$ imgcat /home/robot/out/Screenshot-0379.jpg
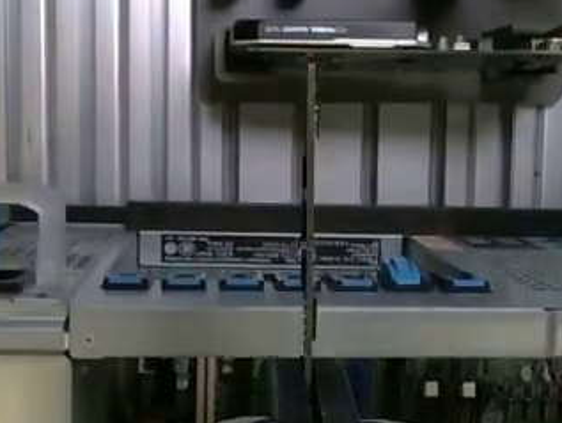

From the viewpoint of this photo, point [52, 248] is 249 mm away.
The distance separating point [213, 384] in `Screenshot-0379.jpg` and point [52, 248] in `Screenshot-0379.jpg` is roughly 159 mm.
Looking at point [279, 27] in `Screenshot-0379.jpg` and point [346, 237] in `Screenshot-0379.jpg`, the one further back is point [346, 237] in `Screenshot-0379.jpg`.
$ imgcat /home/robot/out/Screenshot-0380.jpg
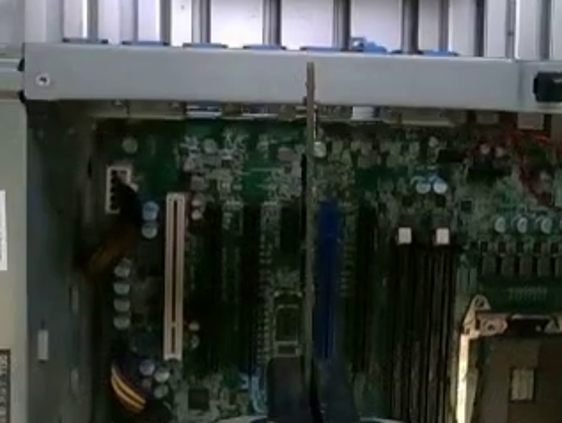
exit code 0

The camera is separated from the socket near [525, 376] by 407 mm.
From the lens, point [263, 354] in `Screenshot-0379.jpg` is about 229 mm away.
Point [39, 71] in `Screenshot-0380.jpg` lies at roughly 210 mm from the camera.
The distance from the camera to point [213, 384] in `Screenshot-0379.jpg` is 379 mm.
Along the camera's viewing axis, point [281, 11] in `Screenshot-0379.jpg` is 374 mm out.
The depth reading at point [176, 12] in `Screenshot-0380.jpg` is 378 mm.
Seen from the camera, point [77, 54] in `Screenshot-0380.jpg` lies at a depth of 211 mm.
